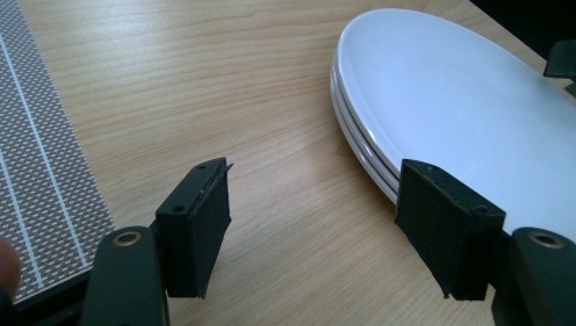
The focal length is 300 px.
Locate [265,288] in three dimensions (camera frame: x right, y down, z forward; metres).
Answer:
(-0.009, 0.050, 0.117)

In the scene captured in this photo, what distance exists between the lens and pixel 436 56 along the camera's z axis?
23.1 cm

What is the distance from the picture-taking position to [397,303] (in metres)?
0.130

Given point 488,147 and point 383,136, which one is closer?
point 383,136

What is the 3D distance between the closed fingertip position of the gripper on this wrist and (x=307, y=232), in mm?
33

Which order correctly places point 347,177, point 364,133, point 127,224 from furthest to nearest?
point 347,177, point 364,133, point 127,224

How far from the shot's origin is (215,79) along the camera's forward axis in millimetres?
171

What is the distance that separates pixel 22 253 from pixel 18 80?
0.273 feet

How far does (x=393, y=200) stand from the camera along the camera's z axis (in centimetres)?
12.5

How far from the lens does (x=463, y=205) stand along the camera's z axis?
6.8 cm

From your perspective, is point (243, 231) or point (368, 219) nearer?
point (243, 231)

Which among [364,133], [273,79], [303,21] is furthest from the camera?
[303,21]

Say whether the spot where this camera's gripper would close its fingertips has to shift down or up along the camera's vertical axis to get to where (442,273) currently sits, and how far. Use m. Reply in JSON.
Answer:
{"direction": "down", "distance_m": 0.021}

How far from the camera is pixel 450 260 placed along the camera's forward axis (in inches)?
2.83

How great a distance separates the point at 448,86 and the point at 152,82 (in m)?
0.206

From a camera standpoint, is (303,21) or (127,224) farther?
(303,21)

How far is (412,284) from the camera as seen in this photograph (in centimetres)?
13.7

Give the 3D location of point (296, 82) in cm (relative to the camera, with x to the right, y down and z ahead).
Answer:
(0.6, -5.3, 19.2)

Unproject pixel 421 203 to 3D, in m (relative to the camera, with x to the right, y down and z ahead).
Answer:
(0.038, 0.011, 0.084)

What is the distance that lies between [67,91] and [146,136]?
0.043 m

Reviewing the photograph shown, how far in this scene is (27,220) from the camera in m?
0.105

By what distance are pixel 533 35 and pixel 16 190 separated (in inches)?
22.08

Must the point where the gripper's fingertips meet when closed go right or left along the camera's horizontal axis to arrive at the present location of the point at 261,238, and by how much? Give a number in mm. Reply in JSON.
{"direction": "left", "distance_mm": 21}

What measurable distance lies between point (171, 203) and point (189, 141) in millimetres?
78

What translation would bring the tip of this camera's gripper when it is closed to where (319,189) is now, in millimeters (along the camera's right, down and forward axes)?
(7, 6, 38)

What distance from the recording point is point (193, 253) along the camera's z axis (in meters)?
0.067

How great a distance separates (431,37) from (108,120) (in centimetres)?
23.3
